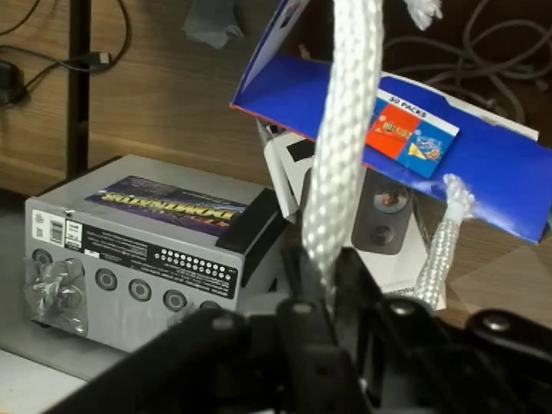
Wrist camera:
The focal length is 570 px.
(1) Please report the distance between the lens and the surface at (300, 176). [metres] Tell me briefly.
Solution: In this image, the depth of the surface at (300, 176) is roughly 0.615 m.
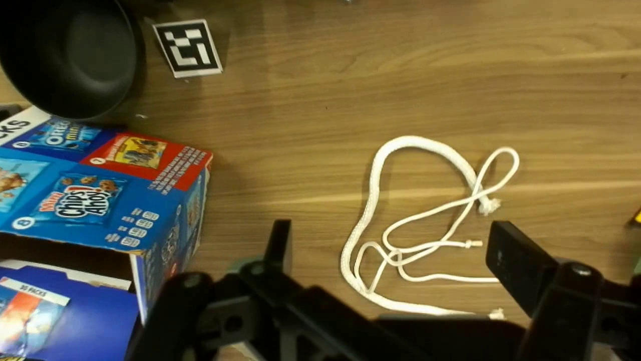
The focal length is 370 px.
(2) Please report the distance between the lens and the square marker at (188, 48). [metres] Tell me briefly.
Solution: In this image, the depth of the square marker at (188, 48) is roughly 0.461 m.
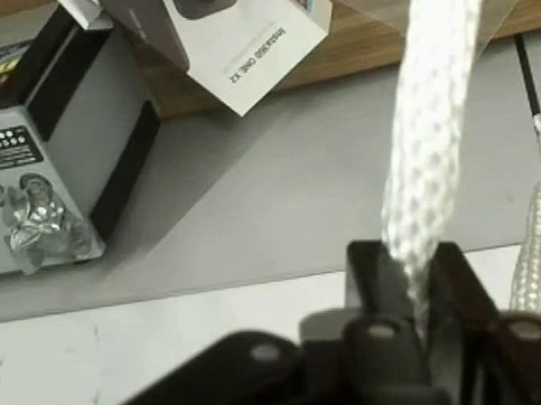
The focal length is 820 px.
(3) Please report the distance between the lens and the surface at (198, 123). [metres] Tell me briefly.
Solution: In this image, the depth of the surface at (198, 123) is roughly 0.807 m.
